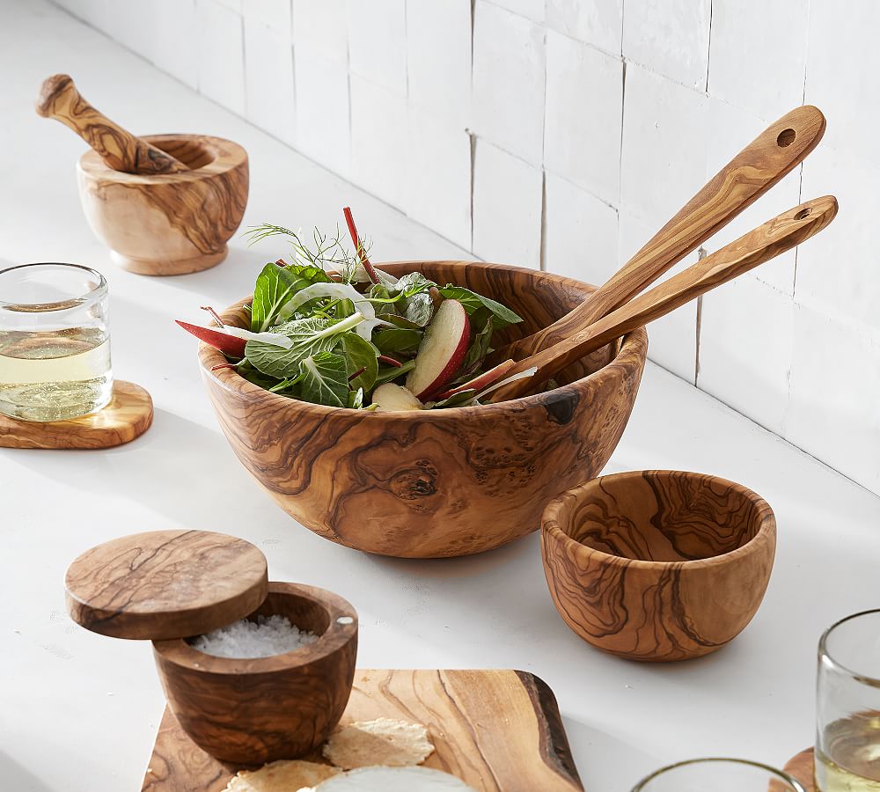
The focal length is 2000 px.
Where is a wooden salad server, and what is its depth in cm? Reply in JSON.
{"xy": [677, 290], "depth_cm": 109.6}
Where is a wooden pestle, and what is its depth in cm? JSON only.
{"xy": [103, 130], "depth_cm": 158.1}
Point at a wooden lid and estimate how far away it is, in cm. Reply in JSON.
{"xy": [166, 583], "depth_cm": 98.3}
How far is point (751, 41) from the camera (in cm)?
129.4
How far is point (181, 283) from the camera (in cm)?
162.9
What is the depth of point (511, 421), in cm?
107.2
